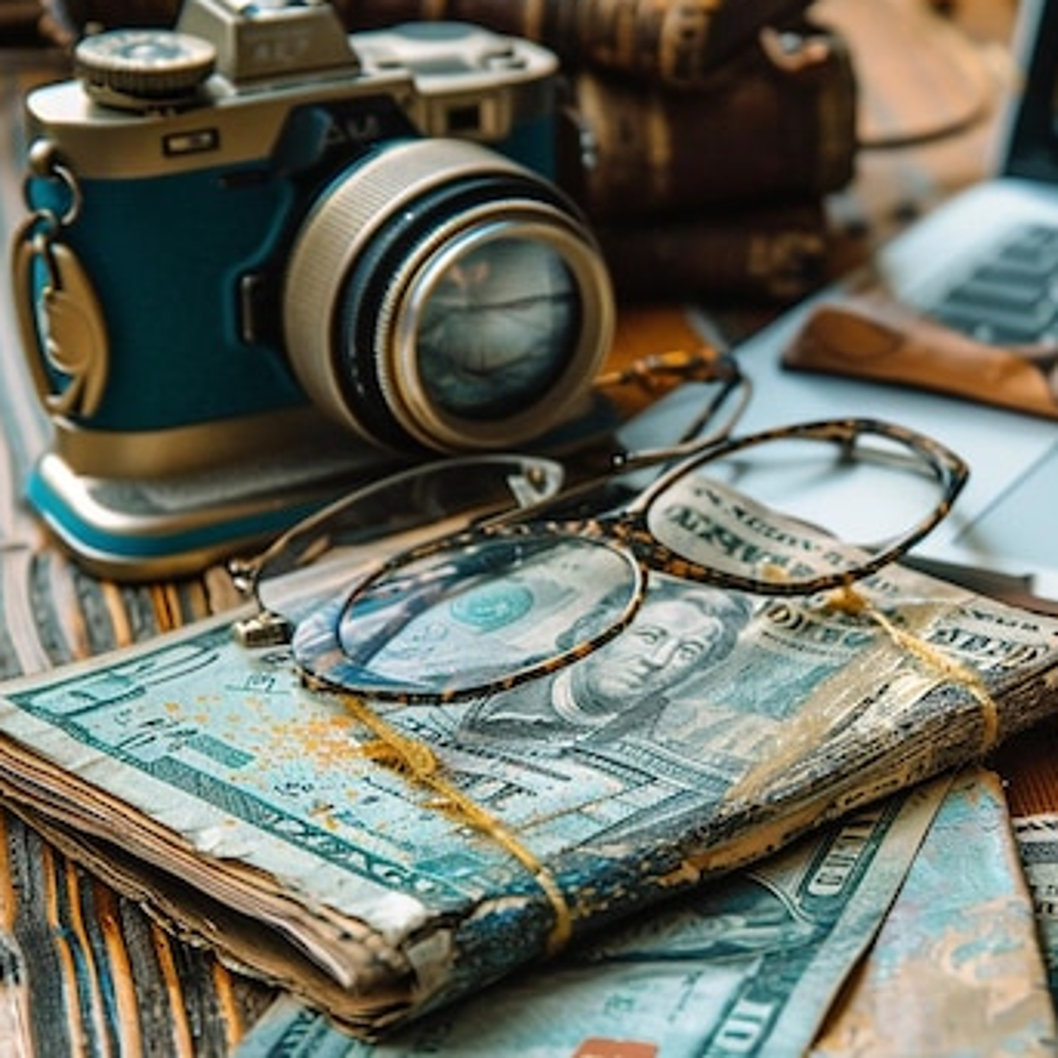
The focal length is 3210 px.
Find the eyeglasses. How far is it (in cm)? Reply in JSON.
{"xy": [590, 553], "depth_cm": 68.4}
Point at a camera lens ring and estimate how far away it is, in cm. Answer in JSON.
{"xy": [402, 279], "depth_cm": 68.3}
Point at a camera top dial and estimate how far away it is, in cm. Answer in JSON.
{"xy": [143, 66], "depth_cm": 67.7}
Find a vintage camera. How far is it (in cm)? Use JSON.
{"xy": [291, 269], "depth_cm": 70.7}
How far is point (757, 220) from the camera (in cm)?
86.2
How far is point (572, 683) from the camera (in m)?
0.644
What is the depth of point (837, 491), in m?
0.728
